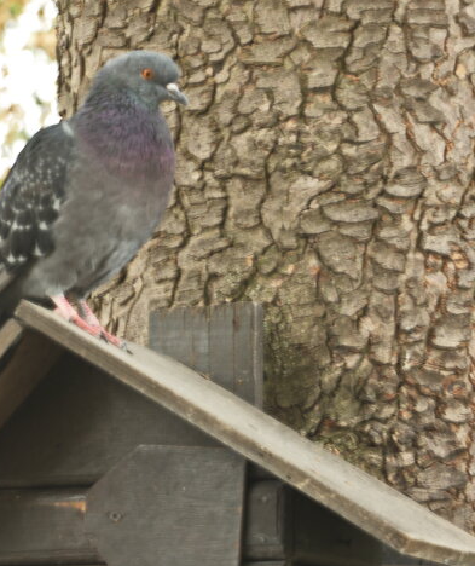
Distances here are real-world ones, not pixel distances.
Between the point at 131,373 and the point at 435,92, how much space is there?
1.74m

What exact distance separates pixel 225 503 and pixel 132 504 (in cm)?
19

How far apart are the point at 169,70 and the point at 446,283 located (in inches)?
29.7

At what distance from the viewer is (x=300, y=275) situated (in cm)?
678

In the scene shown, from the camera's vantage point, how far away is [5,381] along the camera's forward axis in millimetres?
5607

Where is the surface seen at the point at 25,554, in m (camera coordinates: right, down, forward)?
(-0.39, 0.50, 5.73)

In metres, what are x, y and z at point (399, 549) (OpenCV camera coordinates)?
(0.26, 0.43, 5.03)

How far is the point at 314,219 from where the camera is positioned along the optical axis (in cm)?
683

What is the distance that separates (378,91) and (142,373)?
66.5 inches

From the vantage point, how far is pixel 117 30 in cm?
742

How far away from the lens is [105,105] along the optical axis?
6.74 m

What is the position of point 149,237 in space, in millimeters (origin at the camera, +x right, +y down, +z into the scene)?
(-189, -97, 6702)

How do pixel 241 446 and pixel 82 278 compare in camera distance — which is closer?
pixel 241 446

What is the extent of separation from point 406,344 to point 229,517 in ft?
4.19

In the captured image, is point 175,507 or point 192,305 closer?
point 175,507

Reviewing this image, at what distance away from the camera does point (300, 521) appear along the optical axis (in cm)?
557

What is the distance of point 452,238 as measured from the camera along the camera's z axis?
681cm

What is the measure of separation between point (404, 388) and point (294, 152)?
66 centimetres

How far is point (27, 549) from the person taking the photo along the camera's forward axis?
226 inches

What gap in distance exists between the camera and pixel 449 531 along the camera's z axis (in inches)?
223

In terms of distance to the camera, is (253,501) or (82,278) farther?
(82,278)
